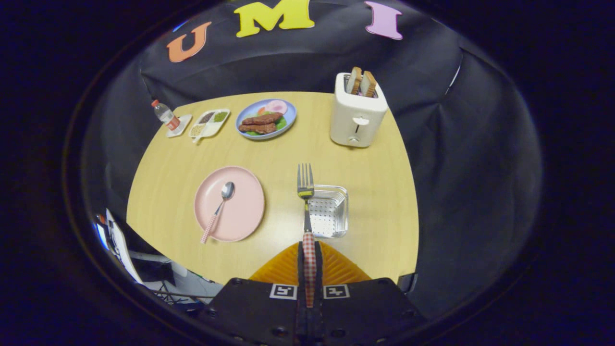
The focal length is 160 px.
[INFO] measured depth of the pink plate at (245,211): 13.1 in
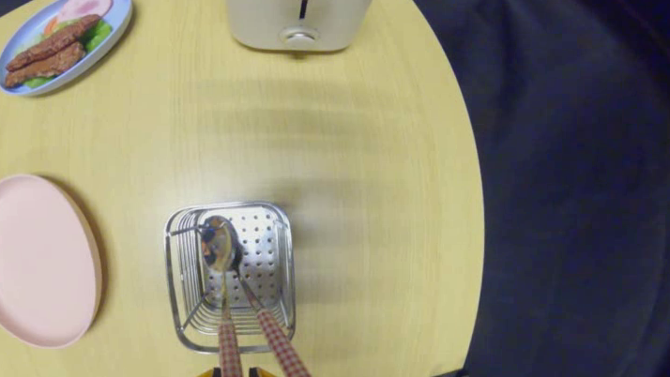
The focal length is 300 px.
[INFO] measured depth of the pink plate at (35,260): 7.4 in
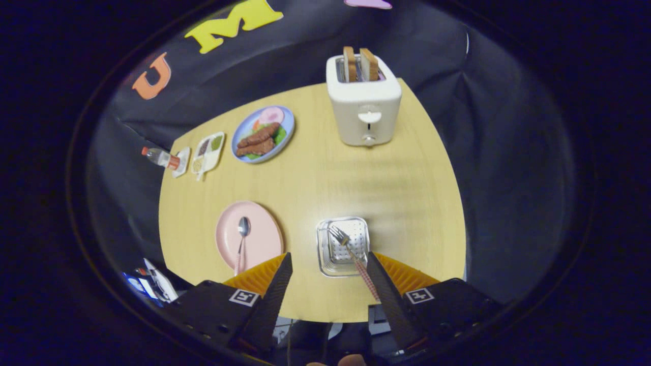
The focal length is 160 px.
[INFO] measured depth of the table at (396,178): 13.0 in
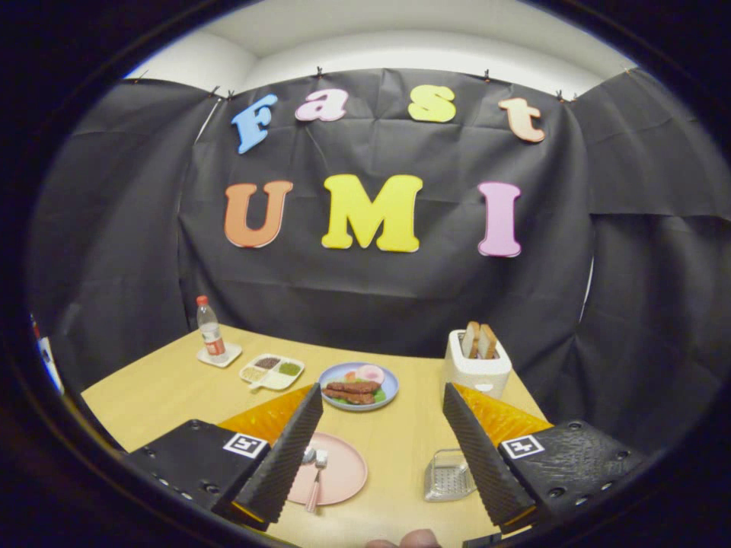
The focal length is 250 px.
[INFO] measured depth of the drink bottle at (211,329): 22.5 in
